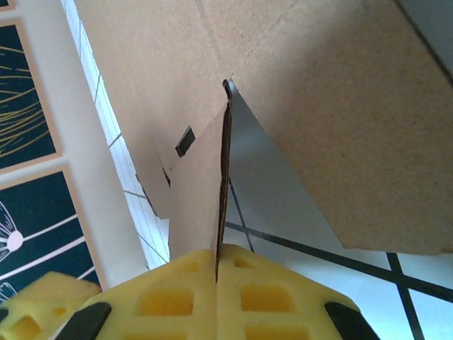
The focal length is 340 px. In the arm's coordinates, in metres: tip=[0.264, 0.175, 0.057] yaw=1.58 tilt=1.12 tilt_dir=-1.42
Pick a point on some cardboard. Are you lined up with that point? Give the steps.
Cardboard: at (187, 10)
Spot straight below the gripper: (335, 213)
Offset right in the picture ≈ -0.106 m
Offset up in the picture ≈ 0.041 m
Picture right, in the arm's axes = (cos(yaw), sin(yaw)) = (cos(1.58), sin(1.58)) = (-0.009, 1.000)
Picture up, in the arm's axes = (-sin(yaw), cos(yaw)) = (-1.000, -0.009)
Move = offset right · picture right + offset up · picture up = -0.106 · (-0.009, 1.000) + 0.041 · (-1.000, -0.009) = (-0.040, -0.106) m
Target = tip + move = (0.264, 0.175) + (-0.040, -0.106) = (0.224, 0.069) m
Distance to move = √((-0.040)² + (-0.106)²) = 0.113 m
Lined up (within 0.02 m)? 0.113 ≥ 0.02, so no
